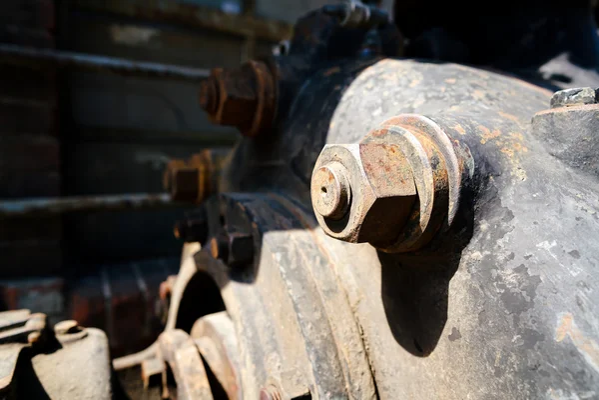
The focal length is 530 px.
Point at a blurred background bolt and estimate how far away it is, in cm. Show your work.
Position in the image: (241, 97)
Opposite edges: (200, 90), (276, 103)
Size in the image = √((276 − 200)² + (103 − 90)²) = 77 px
Physical size ≈ 5.8 cm
Depth = focal length × physical size ÷ size in the image = 530 × 5.8 ÷ 77 = 39.9 cm
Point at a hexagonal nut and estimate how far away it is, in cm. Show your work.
Position in the image: (366, 191)
Opposite edges: (351, 144), (382, 245)
Size in the image = √((382 − 351)² + (245 − 144)²) = 106 px
Physical size ≈ 4.8 cm
Depth = focal length × physical size ÷ size in the image = 530 × 4.8 ÷ 106 = 24.0 cm
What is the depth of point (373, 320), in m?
0.287
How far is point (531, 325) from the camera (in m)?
0.216
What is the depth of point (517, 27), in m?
0.470
